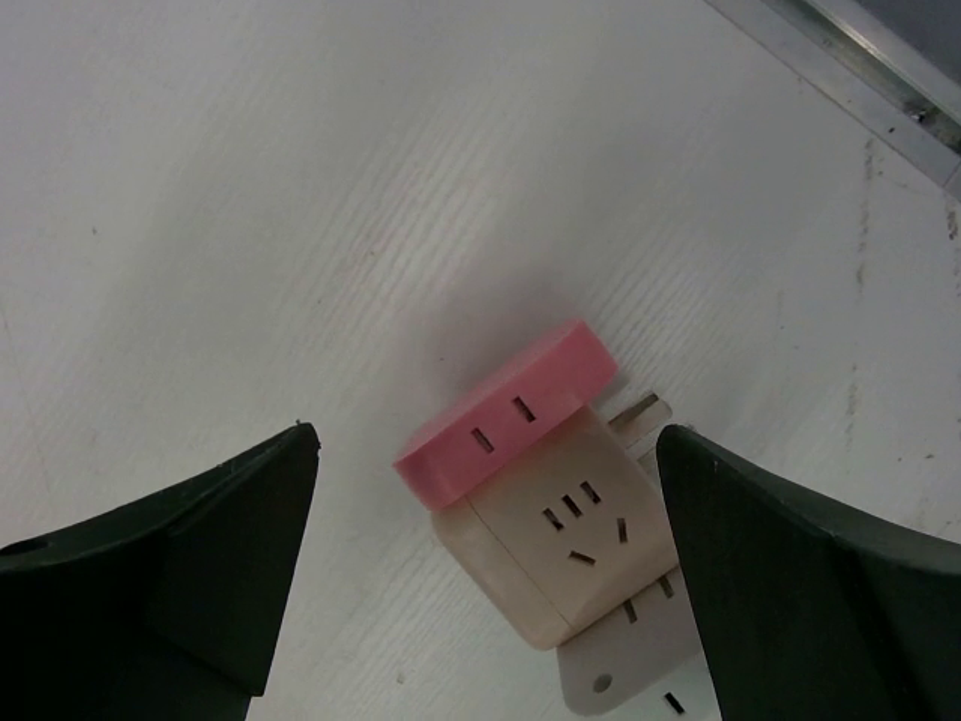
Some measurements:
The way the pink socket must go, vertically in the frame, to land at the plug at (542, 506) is down.
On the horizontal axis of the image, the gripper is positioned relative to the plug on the left.
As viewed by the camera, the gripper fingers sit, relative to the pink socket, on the left.
